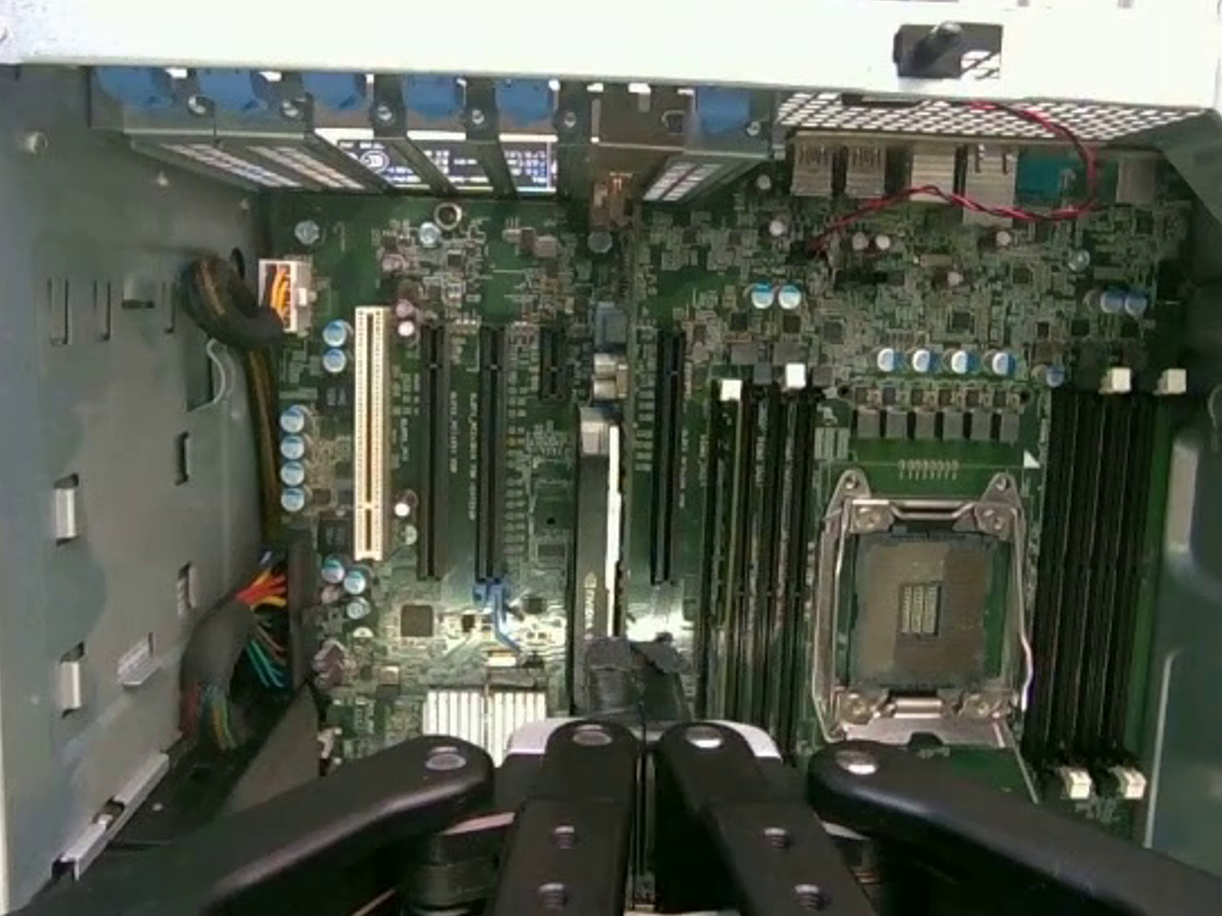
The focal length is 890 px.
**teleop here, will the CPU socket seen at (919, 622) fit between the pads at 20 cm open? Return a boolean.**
True

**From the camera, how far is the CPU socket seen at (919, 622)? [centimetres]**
32.3

